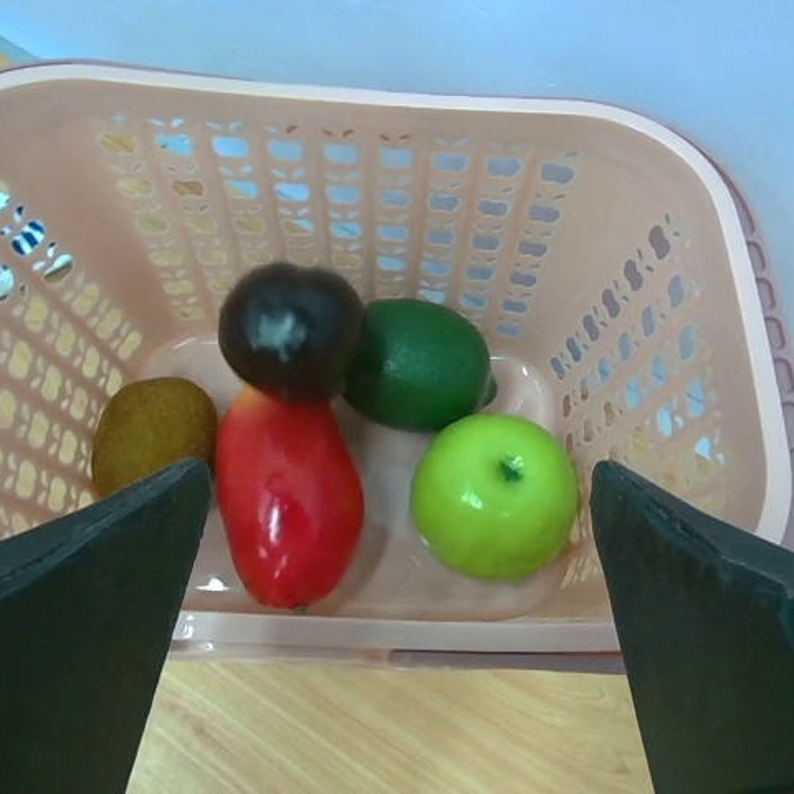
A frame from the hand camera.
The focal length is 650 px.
As the camera sees it, on which side, right or left, is the green apple free to be touched without a sideways swipe also catching the red fruit located at (286, 497)?
Answer:
right
Of the green apple and the red fruit located at (286, 497), how many sit further left in the photo than the red fruit located at (286, 497): none or one?
Answer:
none
